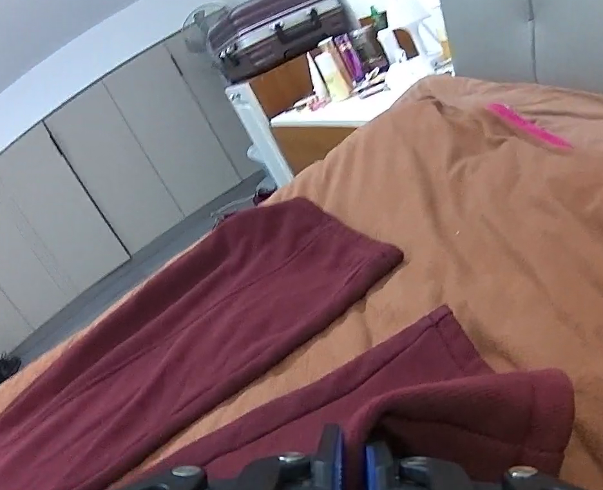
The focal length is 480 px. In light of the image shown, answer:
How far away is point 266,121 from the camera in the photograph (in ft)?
5.205

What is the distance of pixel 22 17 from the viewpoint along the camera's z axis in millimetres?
2035

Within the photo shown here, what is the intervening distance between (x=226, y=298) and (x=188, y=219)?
8.589 feet

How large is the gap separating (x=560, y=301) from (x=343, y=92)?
105.1cm

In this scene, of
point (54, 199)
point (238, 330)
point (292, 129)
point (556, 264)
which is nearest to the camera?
point (556, 264)

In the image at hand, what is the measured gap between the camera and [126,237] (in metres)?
2.932

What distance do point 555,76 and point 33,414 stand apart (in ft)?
2.734

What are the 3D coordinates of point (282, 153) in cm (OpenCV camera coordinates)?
(-6.7, -31.0, 161.3)

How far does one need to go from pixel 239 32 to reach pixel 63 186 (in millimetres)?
1772

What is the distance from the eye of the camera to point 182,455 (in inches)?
12.30

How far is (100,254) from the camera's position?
289.8 centimetres

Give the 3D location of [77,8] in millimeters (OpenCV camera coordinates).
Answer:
(-1278, -1373, 2271)

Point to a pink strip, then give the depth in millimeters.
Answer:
[527, 125], 491 millimeters

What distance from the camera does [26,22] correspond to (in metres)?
2.094

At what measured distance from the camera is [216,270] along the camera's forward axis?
1.842 feet

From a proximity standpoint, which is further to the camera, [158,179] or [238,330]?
[158,179]

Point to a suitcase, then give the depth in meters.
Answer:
[284, 26], 1.485 meters

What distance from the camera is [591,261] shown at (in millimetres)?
269

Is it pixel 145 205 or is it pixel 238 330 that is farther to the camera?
pixel 145 205
